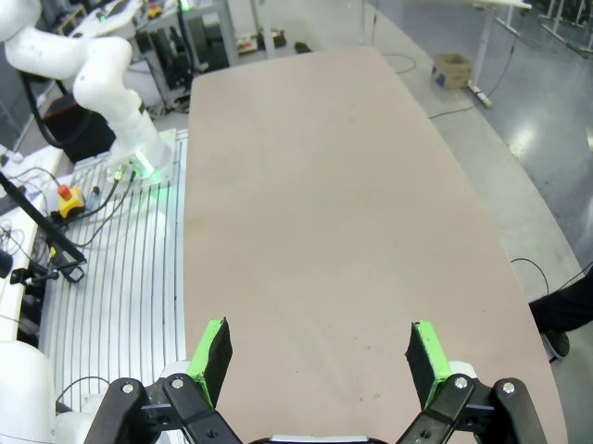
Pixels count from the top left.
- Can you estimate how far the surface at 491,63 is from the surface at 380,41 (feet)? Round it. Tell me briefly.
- The distance is about 4 ft.
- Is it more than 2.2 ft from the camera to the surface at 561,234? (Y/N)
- Y
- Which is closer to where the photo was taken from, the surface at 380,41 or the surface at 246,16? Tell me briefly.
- Should be the surface at 380,41.
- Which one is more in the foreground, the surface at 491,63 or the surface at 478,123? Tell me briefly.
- Looks like the surface at 478,123.
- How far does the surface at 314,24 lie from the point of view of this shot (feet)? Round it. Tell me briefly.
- 10 ft from the camera.
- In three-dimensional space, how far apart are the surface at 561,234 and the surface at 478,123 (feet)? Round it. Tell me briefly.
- The distance is about 3 ft.
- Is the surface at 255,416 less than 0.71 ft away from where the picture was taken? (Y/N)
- N
